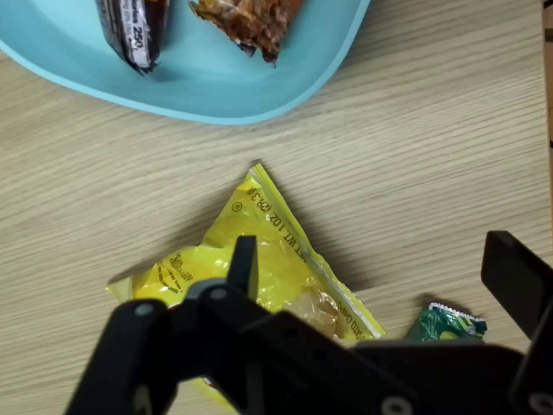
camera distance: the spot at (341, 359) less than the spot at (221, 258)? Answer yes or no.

Yes.

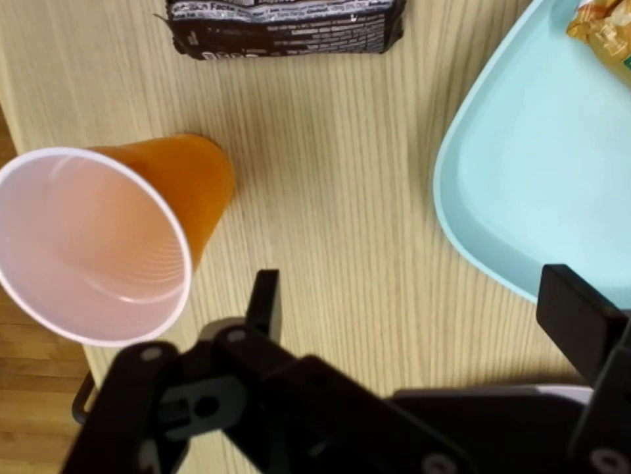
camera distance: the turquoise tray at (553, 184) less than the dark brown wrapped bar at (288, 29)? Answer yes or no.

No.

